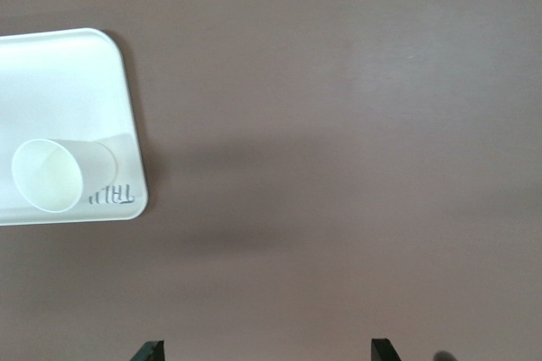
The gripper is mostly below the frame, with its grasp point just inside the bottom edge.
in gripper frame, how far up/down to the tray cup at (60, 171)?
up 0.085 metres
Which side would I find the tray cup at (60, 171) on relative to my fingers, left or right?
left
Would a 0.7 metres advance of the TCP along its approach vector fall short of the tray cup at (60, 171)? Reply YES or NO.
NO
